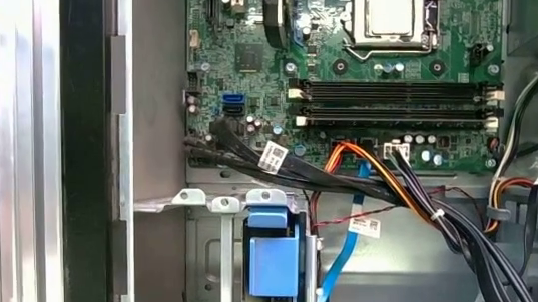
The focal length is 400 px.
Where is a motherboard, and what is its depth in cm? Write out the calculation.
Pixel: (320, 49)
Opposite edges: (187, 61), (501, 61)
Size in pixels = 501 - 187 = 314 px
Real size ≈ 24.3 cm
Depth = focal length × real size / size in pixels = 400 × 24.3 / 314 = 31.0 cm
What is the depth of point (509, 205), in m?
0.280
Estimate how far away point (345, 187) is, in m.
0.256
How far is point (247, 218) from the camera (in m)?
0.184
